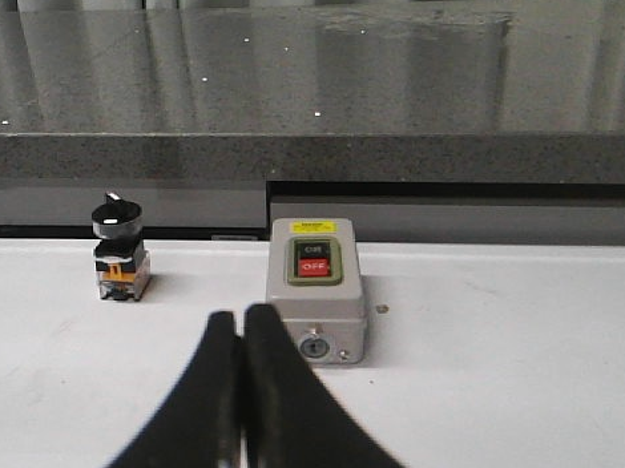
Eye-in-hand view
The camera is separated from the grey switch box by 38 cm.
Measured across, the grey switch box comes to 5 cm.
